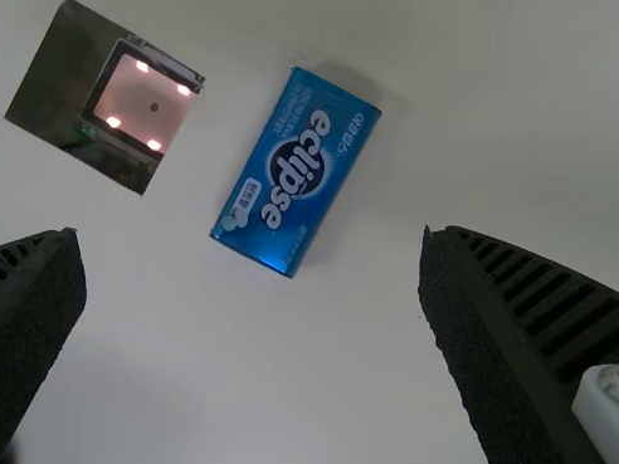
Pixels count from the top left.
Comparing how far the blue box at pixel (x=296, y=172) and the surface at (x=272, y=459) are from the camera, the nearer is the blue box at pixel (x=296, y=172).
Comparing the surface at (x=327, y=419) with the surface at (x=268, y=135), the object at greater depth is the surface at (x=327, y=419).
The depth of the surface at (x=63, y=136) is 213mm.
In camera coordinates, the surface at (x=277, y=381) has a depth of 232mm.
